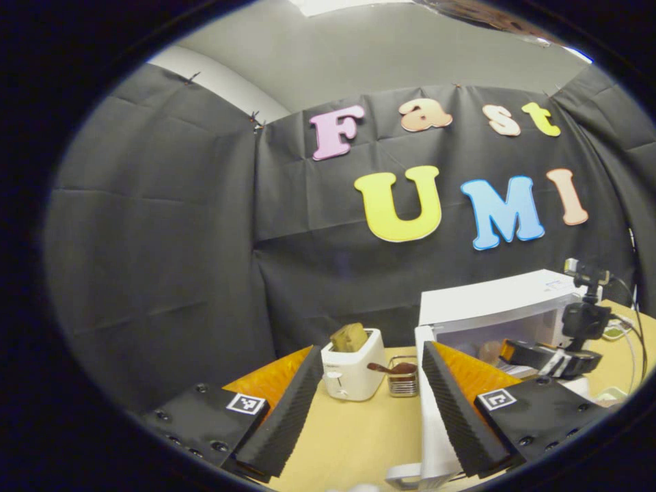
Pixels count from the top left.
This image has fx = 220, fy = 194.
Tell which is farther away: the surface at (504, 241) or the white toaster @ (354, 372). Answer in JSON.
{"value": "surface at (504, 241)"}
what is distance of the surface at (307, 142) to the camera
Give it in mm. No need to be exact. Answer in JSON.
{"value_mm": 994}
Depth order question: does the surface at (237, 309) come after the surface at (181, 242) going away from the camera? Answer in JSON.
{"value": true}
